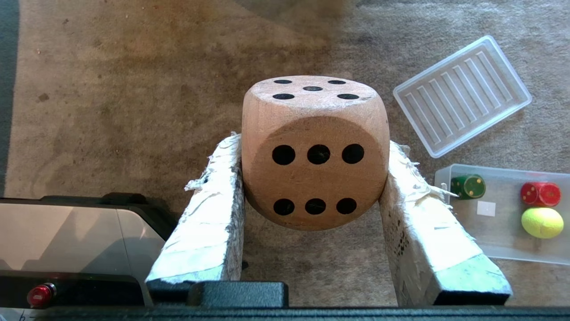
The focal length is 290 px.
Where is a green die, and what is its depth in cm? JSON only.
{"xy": [467, 186], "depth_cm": 60.0}
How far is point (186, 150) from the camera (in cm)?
66.2
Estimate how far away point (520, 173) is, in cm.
61.3
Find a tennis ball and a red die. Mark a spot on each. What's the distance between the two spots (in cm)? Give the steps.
Tennis ball: at (541, 223), depth ≈ 60.0 cm
Red die: at (539, 194), depth ≈ 60.9 cm
Difference across the image ≈ 5.9 cm
Depth difference = 60.9 - 60.0 = 0.9 cm
Total distance = √(difference across the image² + depth difference²) = √(5.9² + 0.9²) = 6.0 cm
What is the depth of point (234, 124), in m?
0.663
